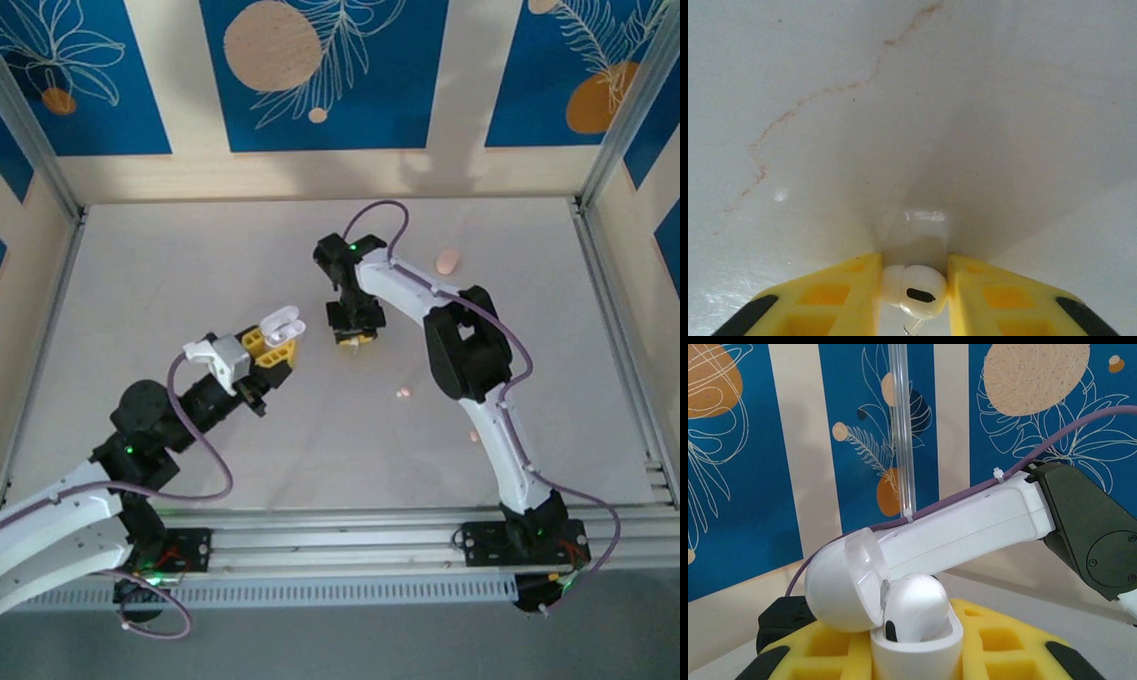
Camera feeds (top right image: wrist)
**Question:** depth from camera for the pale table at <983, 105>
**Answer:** Roughly 6.8 cm from the viewpoint.

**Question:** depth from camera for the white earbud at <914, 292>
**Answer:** Roughly 8.2 cm from the viewpoint.

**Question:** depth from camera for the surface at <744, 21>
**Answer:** Roughly 6.2 cm from the viewpoint.

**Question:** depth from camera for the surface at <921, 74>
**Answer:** Roughly 6.5 cm from the viewpoint.

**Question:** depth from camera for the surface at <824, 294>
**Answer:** Roughly 7.0 cm from the viewpoint.

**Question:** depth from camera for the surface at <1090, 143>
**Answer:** Roughly 7.1 cm from the viewpoint.

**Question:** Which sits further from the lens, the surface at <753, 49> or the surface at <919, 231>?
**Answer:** The surface at <919, 231> is the more distant one.

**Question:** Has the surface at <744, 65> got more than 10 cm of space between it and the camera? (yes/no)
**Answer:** No

